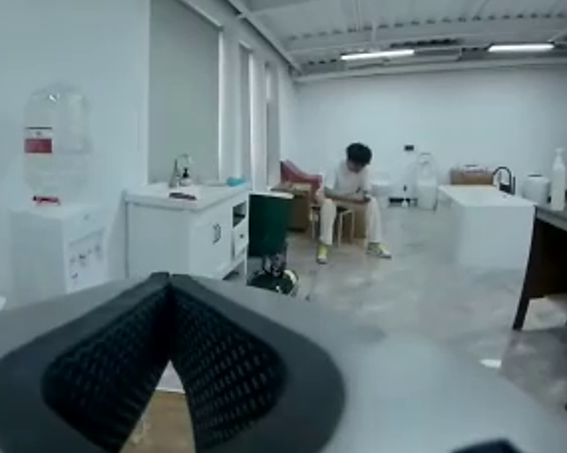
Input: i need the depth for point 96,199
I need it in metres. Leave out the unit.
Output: 1.529
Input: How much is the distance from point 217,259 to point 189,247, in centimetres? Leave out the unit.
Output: 42.2
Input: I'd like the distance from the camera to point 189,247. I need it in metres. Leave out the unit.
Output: 1.731
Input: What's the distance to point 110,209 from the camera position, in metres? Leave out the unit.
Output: 1.652
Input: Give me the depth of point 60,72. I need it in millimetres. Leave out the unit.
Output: 1109
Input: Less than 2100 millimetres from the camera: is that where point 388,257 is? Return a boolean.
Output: False
